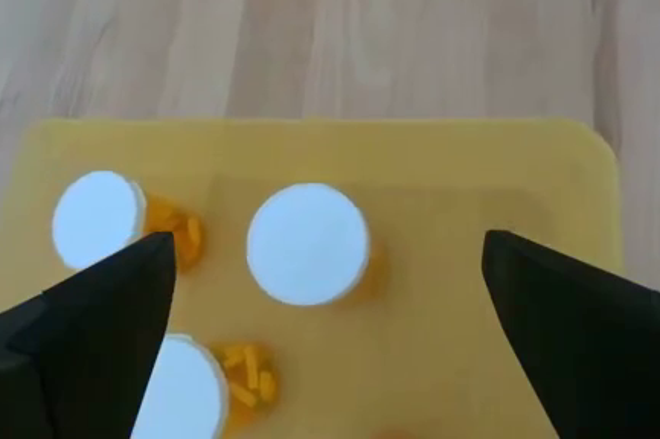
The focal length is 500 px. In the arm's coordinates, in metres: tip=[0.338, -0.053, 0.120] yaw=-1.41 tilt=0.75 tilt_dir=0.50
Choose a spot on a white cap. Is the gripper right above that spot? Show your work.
White cap: at (308, 241)
Spot straight below the gripper: (395, 302)
Error right in the image ≈ -0.022 m
Error up in the image ≈ 0.016 m
Image right, in the arm's axes = (cos(yaw), sin(yaw)) = (cos(-1.41), sin(-1.41)) = (0.160, -0.987)
Image up, in the arm's axes = (-sin(yaw), cos(yaw)) = (0.987, 0.160)
Move = error right × image right + error up × image up = -0.022 × (0.160, -0.987) + 0.016 × (0.987, 0.160) = (0.012, 0.024) m
Target = tip + move = (0.338, -0.053) + (0.012, 0.024) = (0.350, -0.029) m
Length of the move = √(0.012² + 0.024²) = 0.027 m
Lined up (within 0.02 m)? 0.027 ≥ 0.02, so no
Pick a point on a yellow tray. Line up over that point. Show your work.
Yellow tray: at (397, 362)
Spot straight below the gripper: (395, 302)
Error right in the image ≈ -0.001 m
Error up in the image ≈ -0.026 m
Image right, in the arm's axes = (cos(yaw), sin(yaw)) = (cos(-1.41), sin(-1.41)) = (0.160, -0.987)
Image up, in the arm's axes = (-sin(yaw), cos(yaw)) = (0.987, 0.160)
Move = error right × image right + error up × image up = -0.001 × (0.160, -0.987) + (-0.026) × (0.987, 0.160) = (-0.026, -0.003) m
Target = tip + move = (0.338, -0.053) + (-0.026, -0.003) = (0.312, -0.056) m
Length of the move = √((-0.026)² + (-0.003)²) = 0.026 m
Already lined up (within 0.02 m)? 0.026 ≥ 0.02, so no
